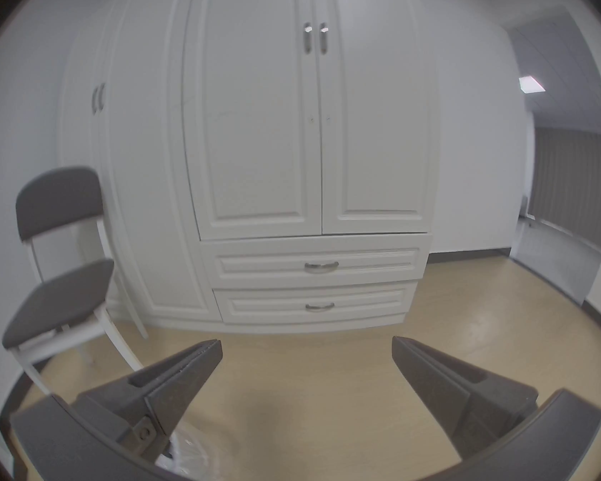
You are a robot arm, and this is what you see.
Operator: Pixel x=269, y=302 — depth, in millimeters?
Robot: 663 mm.
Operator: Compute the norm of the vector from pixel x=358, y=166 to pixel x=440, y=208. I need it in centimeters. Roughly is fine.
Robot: 100 cm.
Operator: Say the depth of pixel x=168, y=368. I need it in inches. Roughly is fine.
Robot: 2 in.
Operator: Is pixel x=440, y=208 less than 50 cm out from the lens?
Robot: Nope.
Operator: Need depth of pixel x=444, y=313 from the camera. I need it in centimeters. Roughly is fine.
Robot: 76 cm.
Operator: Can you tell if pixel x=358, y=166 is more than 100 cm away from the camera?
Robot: Nope.
